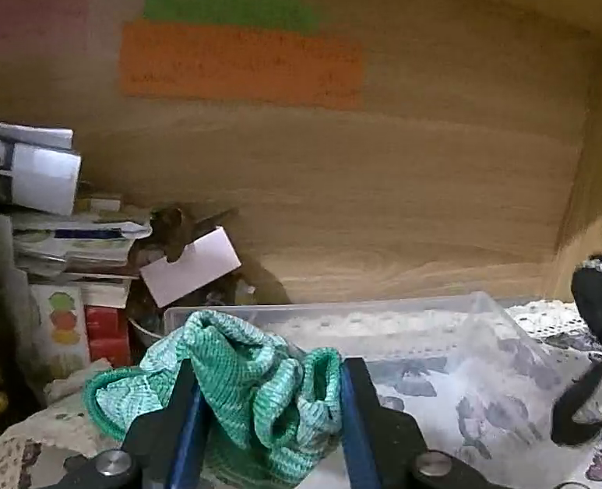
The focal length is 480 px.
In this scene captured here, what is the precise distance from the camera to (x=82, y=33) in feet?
1.048

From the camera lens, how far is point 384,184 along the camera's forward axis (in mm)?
459

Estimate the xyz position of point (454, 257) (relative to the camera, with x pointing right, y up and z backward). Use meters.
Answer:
(0.174, -0.014, -0.525)

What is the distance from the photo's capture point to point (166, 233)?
1.132ft

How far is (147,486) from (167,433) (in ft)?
0.048

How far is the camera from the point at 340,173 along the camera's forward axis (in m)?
0.440

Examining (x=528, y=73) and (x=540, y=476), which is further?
(x=528, y=73)

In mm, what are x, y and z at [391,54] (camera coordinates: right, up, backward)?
(83, 171, -405)

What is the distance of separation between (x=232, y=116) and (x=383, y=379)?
25.1 cm

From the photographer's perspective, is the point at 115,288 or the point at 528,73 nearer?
the point at 115,288

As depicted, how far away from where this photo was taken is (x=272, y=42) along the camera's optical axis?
0.370 meters

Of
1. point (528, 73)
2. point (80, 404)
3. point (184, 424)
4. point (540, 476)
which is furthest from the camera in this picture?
point (528, 73)

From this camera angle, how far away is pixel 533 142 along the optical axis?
0.493 m

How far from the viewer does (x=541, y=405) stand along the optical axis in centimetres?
30.3

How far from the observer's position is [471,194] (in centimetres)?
49.6

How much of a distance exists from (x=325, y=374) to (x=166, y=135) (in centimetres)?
31.1

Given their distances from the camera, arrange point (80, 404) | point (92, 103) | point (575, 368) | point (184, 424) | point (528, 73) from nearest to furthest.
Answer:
point (184, 424) < point (80, 404) < point (92, 103) < point (575, 368) < point (528, 73)

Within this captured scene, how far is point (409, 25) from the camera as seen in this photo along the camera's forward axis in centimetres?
39.6

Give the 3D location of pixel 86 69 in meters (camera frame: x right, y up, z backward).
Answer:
(-0.167, 0.139, -0.333)

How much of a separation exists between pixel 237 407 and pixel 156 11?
33.2cm

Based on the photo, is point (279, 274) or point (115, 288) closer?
point (115, 288)

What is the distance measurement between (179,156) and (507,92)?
1.112ft

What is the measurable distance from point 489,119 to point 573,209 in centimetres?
18.6
